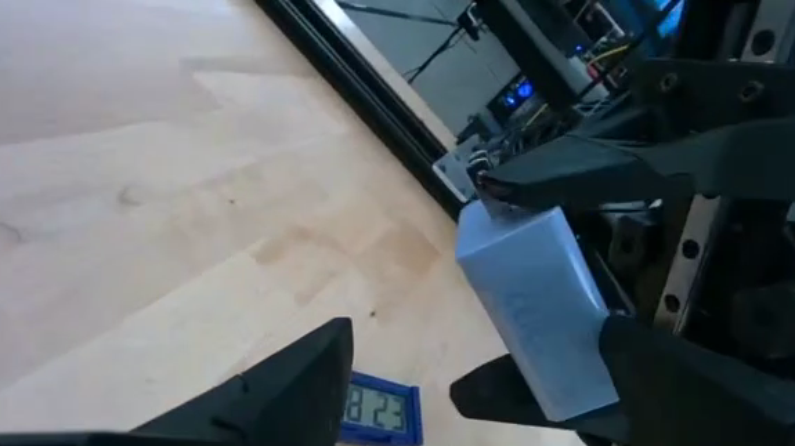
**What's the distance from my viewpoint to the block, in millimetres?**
111 mm

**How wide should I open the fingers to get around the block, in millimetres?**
27 mm

